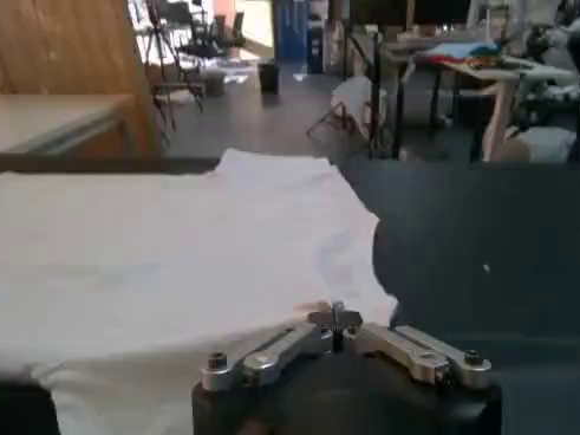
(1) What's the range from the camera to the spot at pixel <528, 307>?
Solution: 32.6 cm
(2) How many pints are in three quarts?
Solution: Six pints
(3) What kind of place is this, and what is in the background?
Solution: It is an indoor workspace, with chairs, cluttered tables and a grey floor in the background.
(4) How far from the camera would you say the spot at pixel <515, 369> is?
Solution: 27.1 cm
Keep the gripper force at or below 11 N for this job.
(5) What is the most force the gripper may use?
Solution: The gripper may use at most 11 N.
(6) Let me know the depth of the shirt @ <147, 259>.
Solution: 42.1 cm
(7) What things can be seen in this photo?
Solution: A robot gripper, a pale piece of fabric, a dark table, and a cluttered room with chairs and desks behind it are in view.
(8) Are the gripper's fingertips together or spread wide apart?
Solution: The gripper's fingertips are together.
